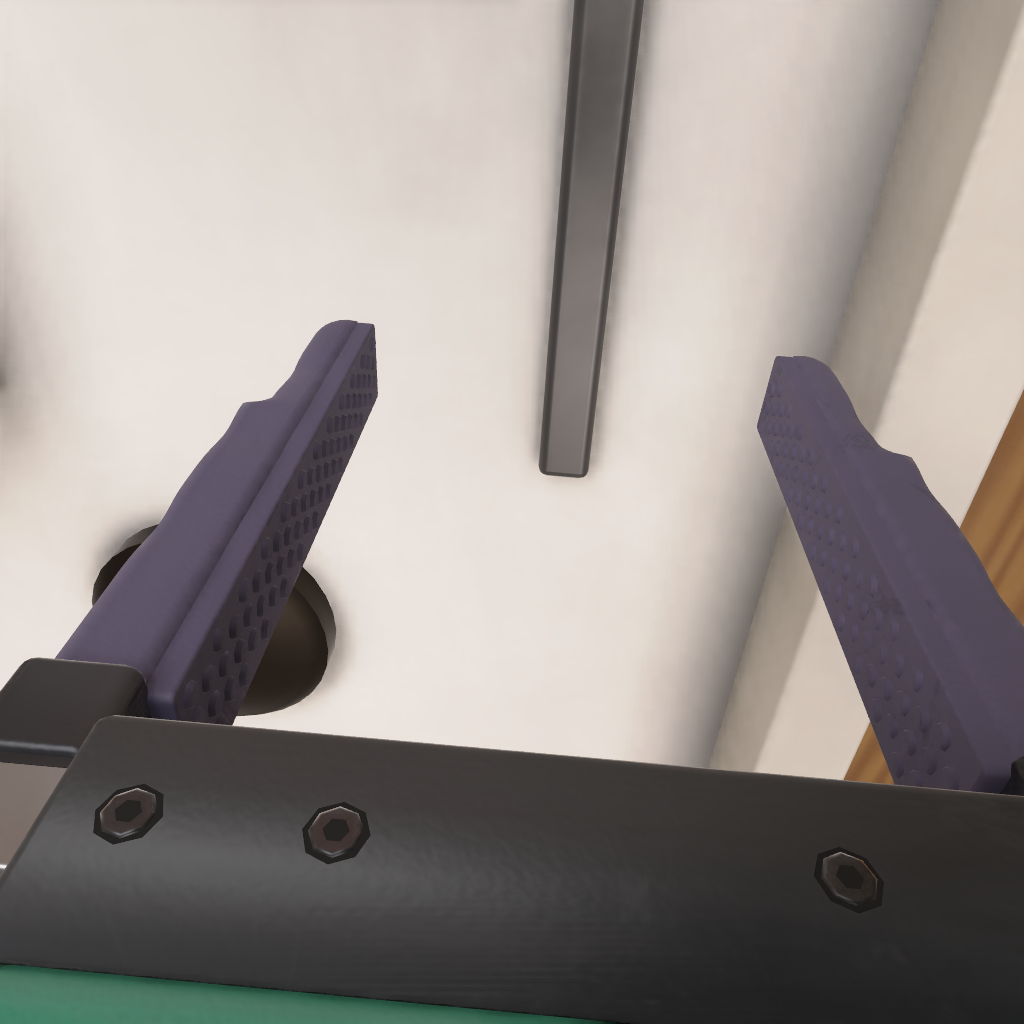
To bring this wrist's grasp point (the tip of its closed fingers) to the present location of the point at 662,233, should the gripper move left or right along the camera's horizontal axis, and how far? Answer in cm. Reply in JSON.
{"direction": "right", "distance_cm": 2.8}

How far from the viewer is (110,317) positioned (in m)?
0.241

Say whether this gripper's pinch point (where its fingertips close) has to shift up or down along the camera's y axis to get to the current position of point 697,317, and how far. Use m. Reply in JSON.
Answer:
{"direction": "up", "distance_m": 0.027}

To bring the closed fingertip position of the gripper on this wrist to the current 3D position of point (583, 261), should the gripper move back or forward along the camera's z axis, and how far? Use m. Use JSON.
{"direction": "forward", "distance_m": 0.045}

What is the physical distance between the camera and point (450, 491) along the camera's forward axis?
26.5 cm

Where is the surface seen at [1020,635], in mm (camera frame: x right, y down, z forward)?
(60, 15, 94)

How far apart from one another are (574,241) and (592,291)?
1.4 cm

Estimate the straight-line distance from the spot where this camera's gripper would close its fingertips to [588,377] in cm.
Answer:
6.5

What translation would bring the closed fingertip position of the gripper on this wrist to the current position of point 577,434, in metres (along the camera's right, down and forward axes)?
(0.008, 0.005, 0.074)

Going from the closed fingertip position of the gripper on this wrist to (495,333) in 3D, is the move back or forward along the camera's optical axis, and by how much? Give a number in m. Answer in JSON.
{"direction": "forward", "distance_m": 0.067}

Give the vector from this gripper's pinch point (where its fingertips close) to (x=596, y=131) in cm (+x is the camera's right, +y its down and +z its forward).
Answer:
(0.8, -6.4, 2.7)

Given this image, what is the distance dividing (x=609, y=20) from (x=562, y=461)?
0.117 m

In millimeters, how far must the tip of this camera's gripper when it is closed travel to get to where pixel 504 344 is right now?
73

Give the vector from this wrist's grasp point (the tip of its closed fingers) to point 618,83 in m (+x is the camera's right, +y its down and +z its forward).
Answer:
(0.013, -0.072, 0.020)

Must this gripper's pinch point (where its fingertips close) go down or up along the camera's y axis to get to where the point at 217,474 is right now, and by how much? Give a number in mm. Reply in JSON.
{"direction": "down", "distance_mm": 23}

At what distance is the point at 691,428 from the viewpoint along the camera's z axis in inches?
9.59

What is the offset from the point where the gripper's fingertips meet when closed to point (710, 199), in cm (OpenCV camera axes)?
(4.0, -5.3, 4.0)

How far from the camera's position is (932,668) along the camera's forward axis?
0.090 metres

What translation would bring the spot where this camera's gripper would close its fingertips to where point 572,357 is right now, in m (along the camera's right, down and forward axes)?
(0.005, -0.016, 0.060)
